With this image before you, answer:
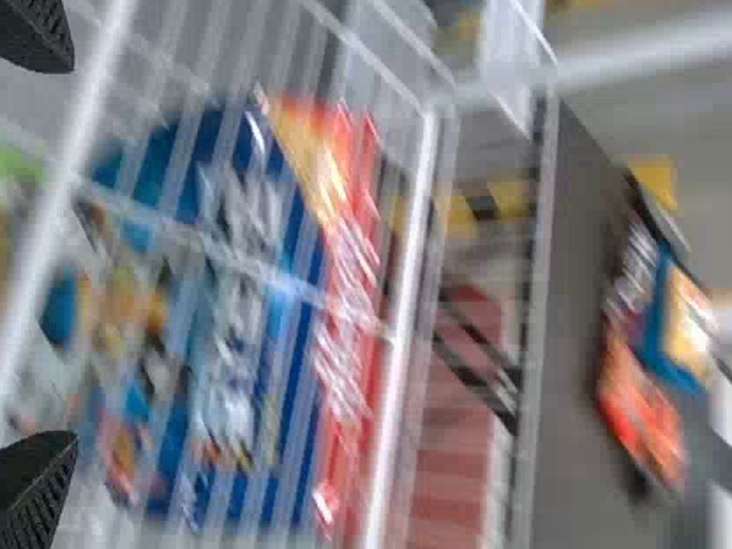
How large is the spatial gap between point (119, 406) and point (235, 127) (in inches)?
7.09

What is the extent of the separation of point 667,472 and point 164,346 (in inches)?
50.73

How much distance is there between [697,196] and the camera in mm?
1554

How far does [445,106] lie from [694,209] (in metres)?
1.315

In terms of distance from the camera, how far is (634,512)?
1.356 meters

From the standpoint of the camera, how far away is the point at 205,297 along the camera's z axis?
1.345 feet

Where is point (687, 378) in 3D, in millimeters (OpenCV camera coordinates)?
(663, 215, 1451)

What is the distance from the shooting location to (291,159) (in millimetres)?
426

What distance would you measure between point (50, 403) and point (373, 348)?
202 millimetres

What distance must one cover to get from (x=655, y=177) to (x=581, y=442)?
0.726 m

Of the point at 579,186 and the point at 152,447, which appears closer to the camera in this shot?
the point at 152,447

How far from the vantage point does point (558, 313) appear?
3.788ft

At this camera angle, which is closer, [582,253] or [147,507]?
[147,507]

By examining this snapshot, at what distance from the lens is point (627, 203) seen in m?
1.442

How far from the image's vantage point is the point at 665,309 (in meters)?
1.352

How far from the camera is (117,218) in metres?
0.446

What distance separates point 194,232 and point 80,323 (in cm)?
9.4

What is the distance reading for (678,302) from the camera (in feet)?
4.456

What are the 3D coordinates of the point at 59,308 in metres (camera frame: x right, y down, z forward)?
(-0.194, 0.021, 0.435)

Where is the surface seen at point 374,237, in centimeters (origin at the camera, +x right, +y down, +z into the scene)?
(0.6, -2.5, 46.7)

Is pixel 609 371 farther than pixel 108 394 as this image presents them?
Yes
